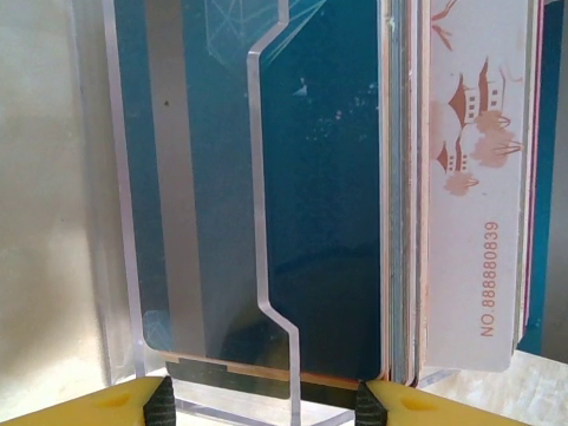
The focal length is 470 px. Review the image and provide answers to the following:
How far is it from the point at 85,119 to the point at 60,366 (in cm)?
5.6

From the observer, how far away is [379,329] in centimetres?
8.5

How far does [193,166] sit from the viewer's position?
92 millimetres

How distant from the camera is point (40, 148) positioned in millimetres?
96

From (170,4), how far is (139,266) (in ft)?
0.178

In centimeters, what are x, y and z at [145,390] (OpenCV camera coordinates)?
(-2.5, 3.1, 8.0)

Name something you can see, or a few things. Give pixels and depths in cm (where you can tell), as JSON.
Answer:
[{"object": "blue cards", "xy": [318, 181], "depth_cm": 8.3}, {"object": "clear acrylic stand", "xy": [247, 423]}]

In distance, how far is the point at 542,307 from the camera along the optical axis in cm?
13.0

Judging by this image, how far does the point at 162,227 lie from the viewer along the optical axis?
0.097 m

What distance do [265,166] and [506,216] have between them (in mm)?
58

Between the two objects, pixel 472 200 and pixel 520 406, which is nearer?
pixel 472 200

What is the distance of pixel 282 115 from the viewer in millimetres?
84

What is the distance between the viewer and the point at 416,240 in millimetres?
95

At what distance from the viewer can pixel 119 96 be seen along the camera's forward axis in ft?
0.347

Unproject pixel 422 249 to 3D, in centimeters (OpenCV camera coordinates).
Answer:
(2.9, 0.8, 9.8)

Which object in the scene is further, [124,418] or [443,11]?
[443,11]

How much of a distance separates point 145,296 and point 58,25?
0.061 metres

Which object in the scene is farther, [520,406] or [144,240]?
[520,406]
